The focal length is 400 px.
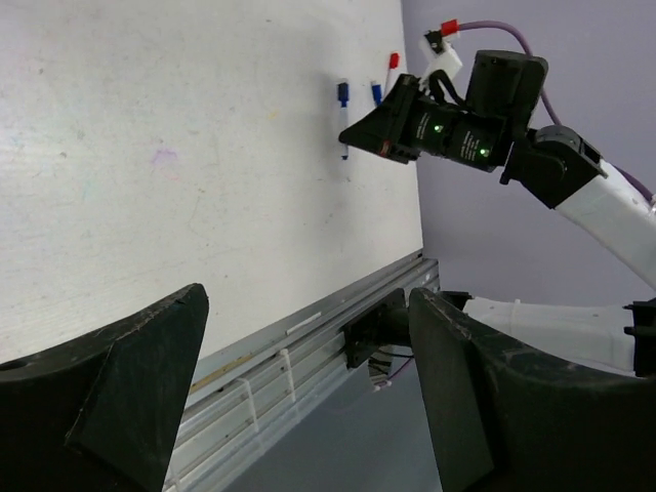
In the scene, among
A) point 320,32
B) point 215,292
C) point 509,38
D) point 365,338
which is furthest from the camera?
point 509,38

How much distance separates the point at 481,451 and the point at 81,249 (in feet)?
0.969

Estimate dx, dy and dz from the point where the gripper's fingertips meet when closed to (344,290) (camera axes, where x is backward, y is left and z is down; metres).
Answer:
(-0.440, -0.041, 0.043)

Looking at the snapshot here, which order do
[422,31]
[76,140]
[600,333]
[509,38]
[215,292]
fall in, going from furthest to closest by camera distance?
[422,31], [509,38], [600,333], [215,292], [76,140]

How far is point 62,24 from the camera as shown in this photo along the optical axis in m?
0.279

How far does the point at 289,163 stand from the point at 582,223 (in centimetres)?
32.5

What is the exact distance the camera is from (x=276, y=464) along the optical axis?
46.3 cm

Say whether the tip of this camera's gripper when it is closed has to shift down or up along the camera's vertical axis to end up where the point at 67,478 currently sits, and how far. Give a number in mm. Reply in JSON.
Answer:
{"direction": "down", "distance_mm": 26}

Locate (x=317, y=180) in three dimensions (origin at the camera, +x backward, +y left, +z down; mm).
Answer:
(-530, 4, -90)

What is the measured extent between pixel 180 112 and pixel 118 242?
5.14 inches

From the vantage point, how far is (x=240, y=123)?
417mm

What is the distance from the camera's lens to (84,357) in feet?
0.268

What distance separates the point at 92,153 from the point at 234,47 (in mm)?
196

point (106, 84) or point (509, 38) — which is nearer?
point (106, 84)

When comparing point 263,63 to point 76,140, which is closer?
point 76,140

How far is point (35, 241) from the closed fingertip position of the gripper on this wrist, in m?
0.219

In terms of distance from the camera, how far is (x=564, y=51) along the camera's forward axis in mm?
675

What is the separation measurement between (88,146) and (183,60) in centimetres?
12.6

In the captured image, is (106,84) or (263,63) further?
(263,63)

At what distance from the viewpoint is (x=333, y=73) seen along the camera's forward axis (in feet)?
1.855

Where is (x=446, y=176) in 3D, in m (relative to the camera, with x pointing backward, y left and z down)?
(-0.828, -0.260, -0.150)

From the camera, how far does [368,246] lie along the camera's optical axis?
64.4 centimetres

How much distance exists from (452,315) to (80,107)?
30.1cm

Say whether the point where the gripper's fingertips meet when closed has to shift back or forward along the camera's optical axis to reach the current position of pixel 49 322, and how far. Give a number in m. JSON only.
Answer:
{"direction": "forward", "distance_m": 0.122}

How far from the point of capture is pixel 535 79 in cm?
38.0

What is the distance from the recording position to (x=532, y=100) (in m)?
0.389

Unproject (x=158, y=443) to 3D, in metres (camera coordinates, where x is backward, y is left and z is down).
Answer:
(-0.109, 0.044, 0.053)
